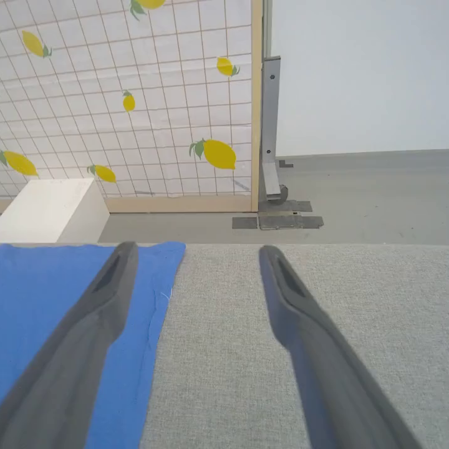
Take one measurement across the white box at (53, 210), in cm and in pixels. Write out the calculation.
True size ≈ 28.8 cm
Endpoints: (4, 210), (108, 210)
Size in the image = 108 - 4 = 104 px
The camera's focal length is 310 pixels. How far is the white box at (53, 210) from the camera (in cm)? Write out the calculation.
Distance from the camera = focal length × true size / size in the image = 310 × 28.8 / 104 = 85.8 cm
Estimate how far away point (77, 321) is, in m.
0.075
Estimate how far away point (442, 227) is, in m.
0.746
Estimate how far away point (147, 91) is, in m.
0.705
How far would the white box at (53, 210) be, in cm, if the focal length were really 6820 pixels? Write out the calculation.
Distance from the camera = focal length × true size / size in the image = 6820 × 28.8 / 104 = 1888.6 cm
